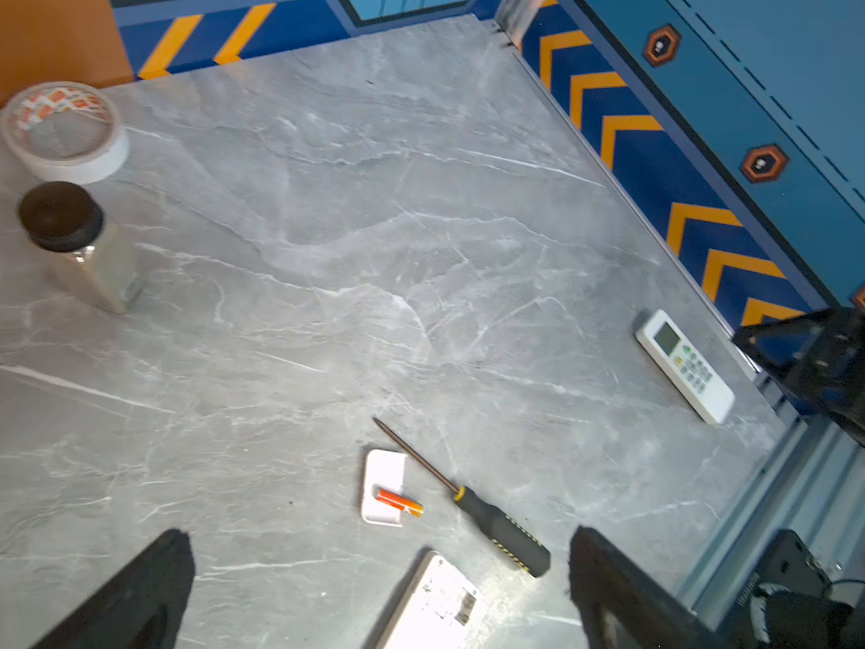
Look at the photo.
How much more must the gripper move forward for its fingers to be level with the orange-red battery? -> Around 7.0 inches forward.
Do you know how far the fingertips are from the remote control? -> 10.9 inches.
Q: Based on the wrist camera image, which vertical direction must the end effector shift to point directly at the black-lidded jar? -> Looks like up.
Where's the orange-red battery relative to the claw, left or right? -> Right.
Does the TCP fall short of the black-lidded jar after 14 inches along its heading? -> No.
How far off is the screwdriver from the hand's fingertips? -> The fingertips are 11.4 inches from the screwdriver.
